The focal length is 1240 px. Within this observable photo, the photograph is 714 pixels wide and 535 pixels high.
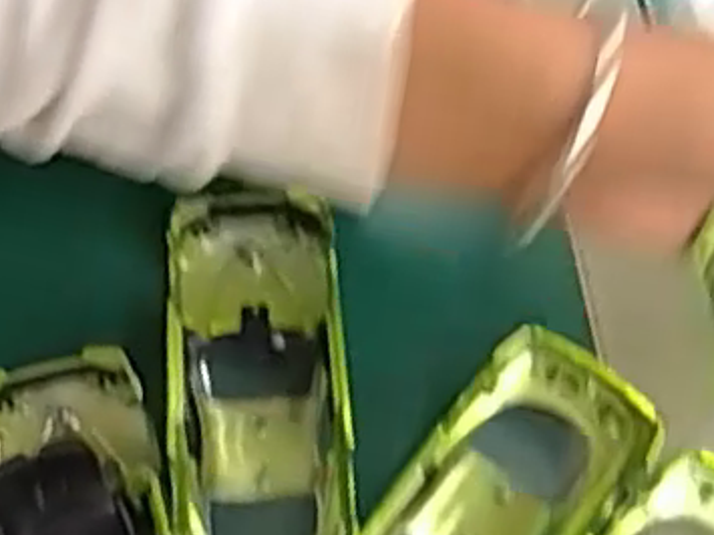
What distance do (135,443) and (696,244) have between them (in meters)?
0.170

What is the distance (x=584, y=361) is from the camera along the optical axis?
35.6 centimetres

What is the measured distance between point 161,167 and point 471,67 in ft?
0.319

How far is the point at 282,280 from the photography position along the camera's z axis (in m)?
0.400

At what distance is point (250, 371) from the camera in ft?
1.287

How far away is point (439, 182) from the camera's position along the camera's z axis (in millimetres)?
343

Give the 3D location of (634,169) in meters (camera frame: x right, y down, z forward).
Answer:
(0.069, -0.023, 0.320)

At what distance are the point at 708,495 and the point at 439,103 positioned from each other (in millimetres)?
138

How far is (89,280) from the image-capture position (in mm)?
430

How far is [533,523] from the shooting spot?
0.374 m

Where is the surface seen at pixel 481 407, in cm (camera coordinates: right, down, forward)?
(3.7, 4.3, 37.6)

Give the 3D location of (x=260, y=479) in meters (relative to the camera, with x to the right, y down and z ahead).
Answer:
(-0.030, 0.065, 0.374)

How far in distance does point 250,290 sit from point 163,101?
0.081 m

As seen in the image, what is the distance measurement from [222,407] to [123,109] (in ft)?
0.319

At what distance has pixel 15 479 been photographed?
0.349m

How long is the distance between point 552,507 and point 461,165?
11.1 centimetres

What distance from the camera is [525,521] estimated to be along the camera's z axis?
0.375 meters

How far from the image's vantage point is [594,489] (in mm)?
365
